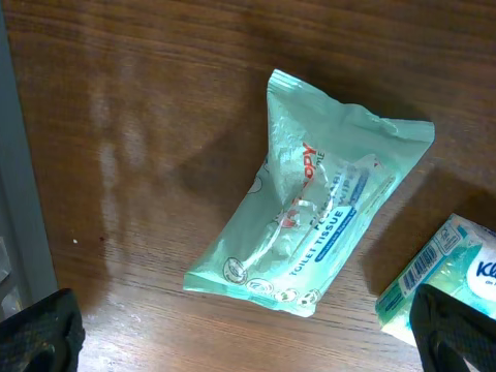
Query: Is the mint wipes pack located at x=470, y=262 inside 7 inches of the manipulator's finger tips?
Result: yes
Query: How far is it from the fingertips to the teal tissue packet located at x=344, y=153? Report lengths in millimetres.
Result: Roughly 81 millimetres.
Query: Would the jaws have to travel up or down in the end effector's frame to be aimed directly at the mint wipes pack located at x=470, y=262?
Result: Down.
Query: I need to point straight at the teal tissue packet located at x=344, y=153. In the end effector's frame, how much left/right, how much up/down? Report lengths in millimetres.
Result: Right by 42 millimetres / up by 21 millimetres.
